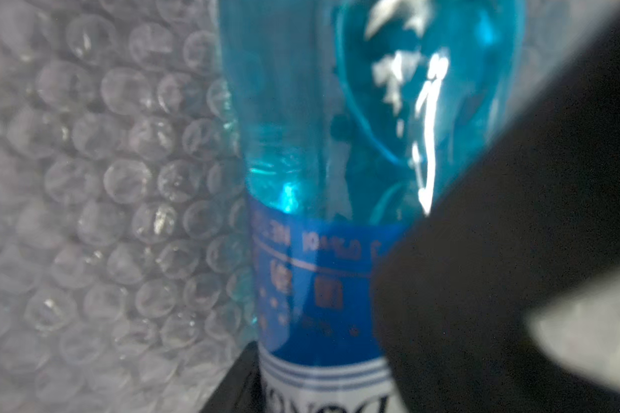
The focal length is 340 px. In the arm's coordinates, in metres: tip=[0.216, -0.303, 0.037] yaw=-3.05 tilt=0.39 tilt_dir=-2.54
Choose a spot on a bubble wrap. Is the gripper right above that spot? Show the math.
Bubble wrap: pixel (66, 309)
Spot straight below the gripper: (335, 310)
Offset right in the picture ≈ -0.071 m
Offset up in the picture ≈ 0.020 m
Picture right, in the arm's axes = (cos(yaw), sin(yaw)) = (cos(-3.05), sin(-3.05)) = (-0.996, -0.091)
Picture up, in the arm's axes = (-sin(yaw), cos(yaw)) = (0.091, -0.996)
Move = offset right · picture right + offset up · picture up = -0.071 · (-0.996, -0.091) + 0.020 · (0.091, -0.996) = (0.073, -0.013) m
Goal = tip + move = (0.216, -0.303) + (0.073, -0.013) = (0.289, -0.316) m
Length of the move = √(0.073² + (-0.013)²) = 0.074 m
Lined up (within 0.02 m)? 0.074 ≥ 0.02, so no
